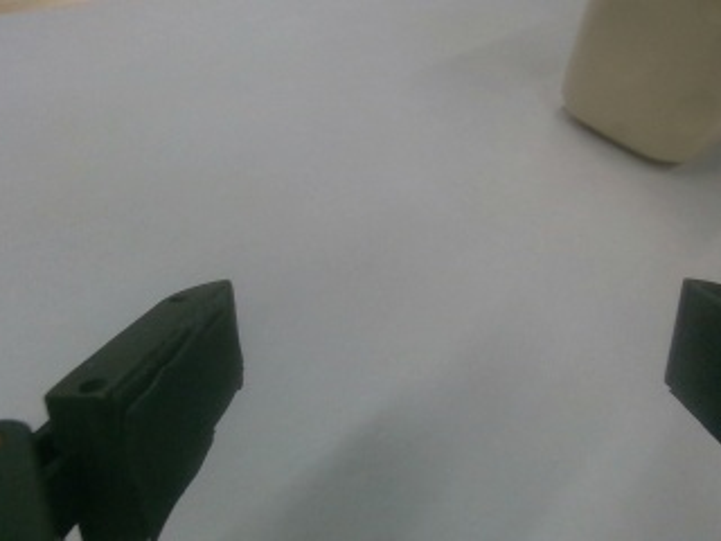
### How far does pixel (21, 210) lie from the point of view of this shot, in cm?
20.6 cm

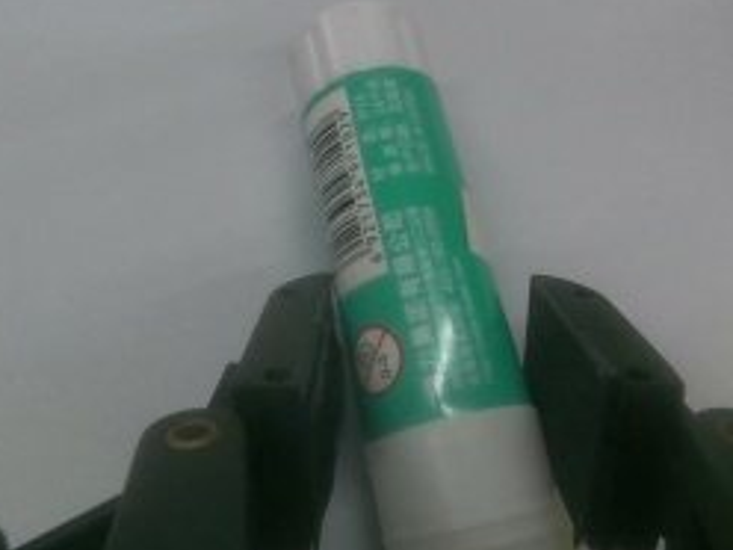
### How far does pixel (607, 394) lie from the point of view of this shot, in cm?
6.8 cm

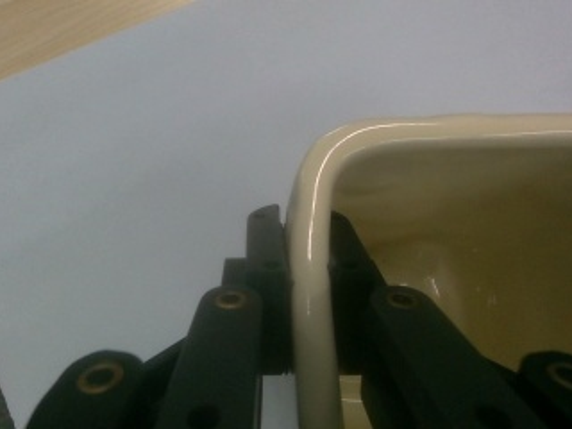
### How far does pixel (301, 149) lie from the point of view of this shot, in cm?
20.2 cm

